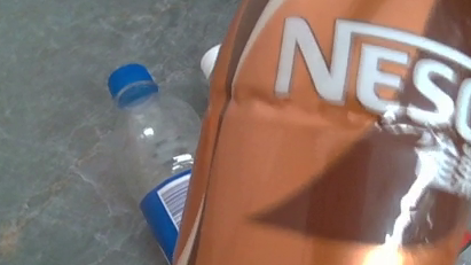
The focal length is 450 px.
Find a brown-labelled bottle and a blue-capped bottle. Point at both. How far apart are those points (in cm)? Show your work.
Brown-labelled bottle: at (354, 107), depth: about 6.6 cm
Blue-capped bottle: at (157, 129), depth: about 28.6 cm
Offset in the image plane: about 8.8 cm
Depth offset = 28.6 - 6.6 = 22.0 cm
Total distance = sqrt(offset in the image plane^2 + depth offset^2) = sqrt(8.8^2 + 22.0^2) = 23.7 cm
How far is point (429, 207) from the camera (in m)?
0.069
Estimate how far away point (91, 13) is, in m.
0.370
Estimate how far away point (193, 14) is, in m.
0.408
